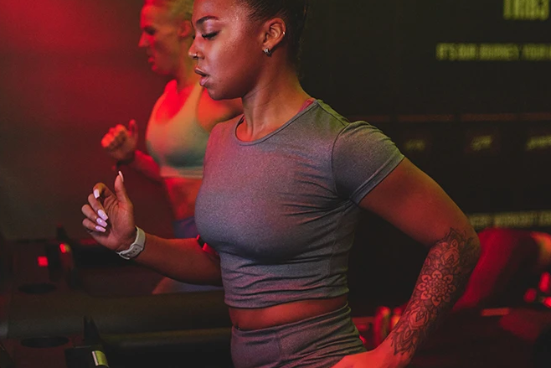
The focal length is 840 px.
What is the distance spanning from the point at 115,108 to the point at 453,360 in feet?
6.54

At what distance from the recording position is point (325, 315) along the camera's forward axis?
156 centimetres

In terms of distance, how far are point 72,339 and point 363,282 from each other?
3.04 metres

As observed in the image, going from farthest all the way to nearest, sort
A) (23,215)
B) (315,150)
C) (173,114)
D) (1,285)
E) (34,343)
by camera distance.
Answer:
(23,215) > (173,114) > (1,285) > (34,343) > (315,150)

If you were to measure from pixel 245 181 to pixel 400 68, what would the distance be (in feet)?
10.7

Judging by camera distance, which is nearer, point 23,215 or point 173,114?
point 173,114

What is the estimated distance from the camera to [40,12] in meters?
3.58

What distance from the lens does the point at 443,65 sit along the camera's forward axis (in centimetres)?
474

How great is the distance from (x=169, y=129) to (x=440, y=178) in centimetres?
228

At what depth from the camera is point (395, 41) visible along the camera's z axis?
183 inches

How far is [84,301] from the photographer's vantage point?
2.20 m

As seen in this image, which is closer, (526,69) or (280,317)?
(280,317)

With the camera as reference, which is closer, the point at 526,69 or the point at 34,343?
the point at 34,343

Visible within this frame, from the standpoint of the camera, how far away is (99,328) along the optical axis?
6.96 feet

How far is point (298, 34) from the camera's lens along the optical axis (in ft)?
5.44

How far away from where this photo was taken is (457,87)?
4782 millimetres

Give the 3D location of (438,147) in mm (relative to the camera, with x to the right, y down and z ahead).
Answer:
(919, -209, 4779)

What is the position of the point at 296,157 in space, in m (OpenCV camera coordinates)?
(0.04, -0.05, 1.53)

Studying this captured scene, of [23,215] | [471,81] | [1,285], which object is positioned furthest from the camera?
[471,81]

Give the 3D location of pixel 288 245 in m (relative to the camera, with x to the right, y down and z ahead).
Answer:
(0.02, 0.11, 1.53)

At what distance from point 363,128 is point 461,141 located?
340 centimetres

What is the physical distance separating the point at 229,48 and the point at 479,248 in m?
0.60

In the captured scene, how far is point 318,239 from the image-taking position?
5.09 feet
